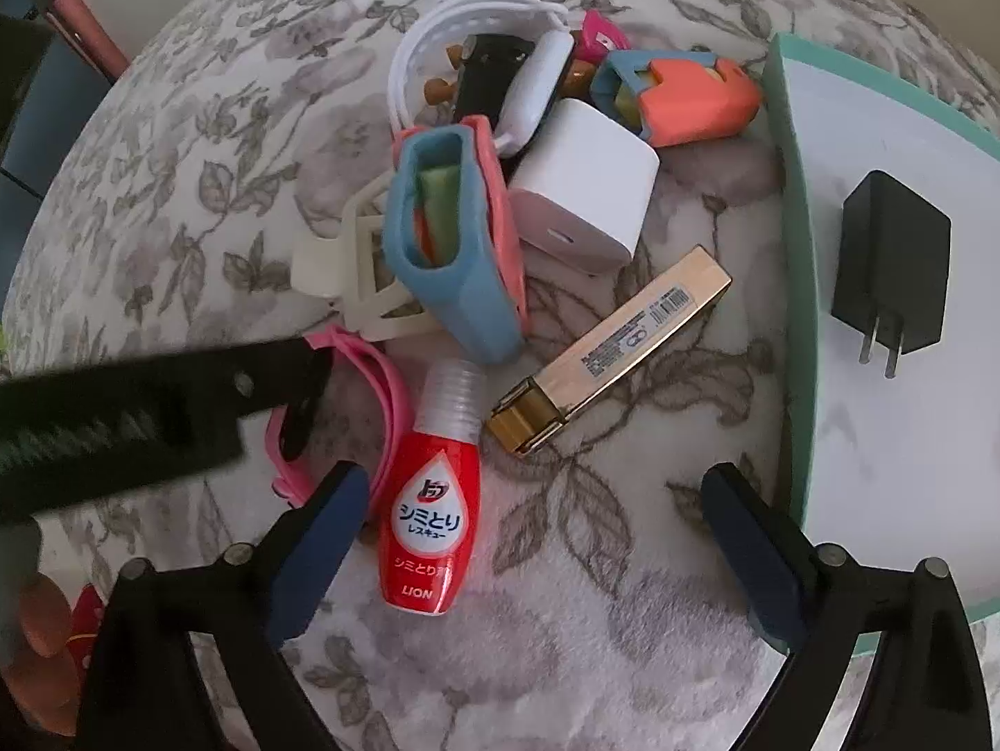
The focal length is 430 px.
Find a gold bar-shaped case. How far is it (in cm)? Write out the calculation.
Pixel: (546, 400)
Edge pixels: (591, 330), (626, 373)
Size in pixels = √((626 − 591)² + (373 − 330)²) = 55 px
Real size ≈ 1.5 cm
Depth = focal length × real size ÷ size in pixels = 430 × 1.5 ÷ 55 = 11.7 cm
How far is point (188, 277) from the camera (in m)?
0.165
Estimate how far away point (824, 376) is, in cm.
11.8
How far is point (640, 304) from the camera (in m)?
0.115
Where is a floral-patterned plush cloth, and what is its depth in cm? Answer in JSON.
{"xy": [596, 631], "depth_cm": 10.9}
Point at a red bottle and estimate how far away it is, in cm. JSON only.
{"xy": [430, 519], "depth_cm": 10.7}
